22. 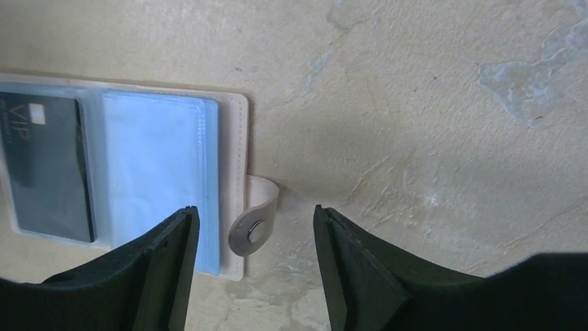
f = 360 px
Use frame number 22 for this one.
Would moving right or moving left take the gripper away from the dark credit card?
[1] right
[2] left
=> 1
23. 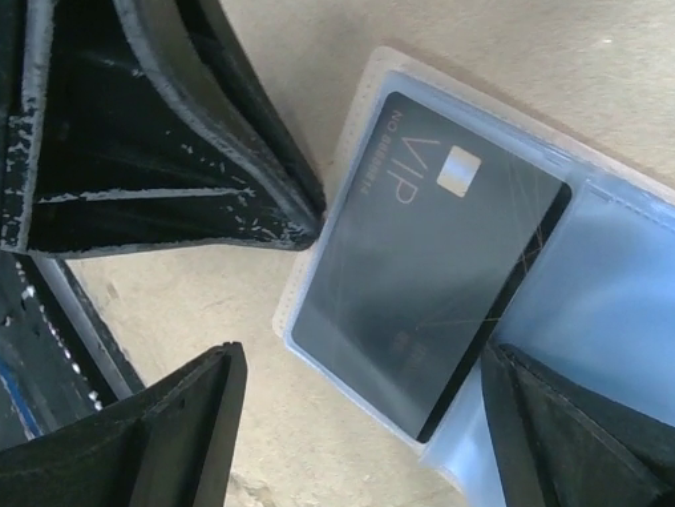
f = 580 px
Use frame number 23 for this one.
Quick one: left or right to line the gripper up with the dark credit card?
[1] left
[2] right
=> 2
